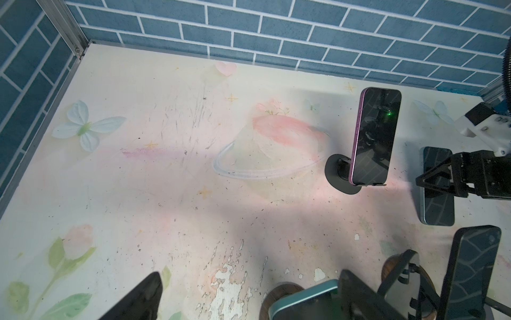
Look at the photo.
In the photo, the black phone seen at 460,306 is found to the right of the gripper.
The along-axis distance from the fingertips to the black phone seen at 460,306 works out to 7 cm.
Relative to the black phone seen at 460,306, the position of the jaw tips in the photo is higher.
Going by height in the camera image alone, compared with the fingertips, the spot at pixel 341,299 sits lower.
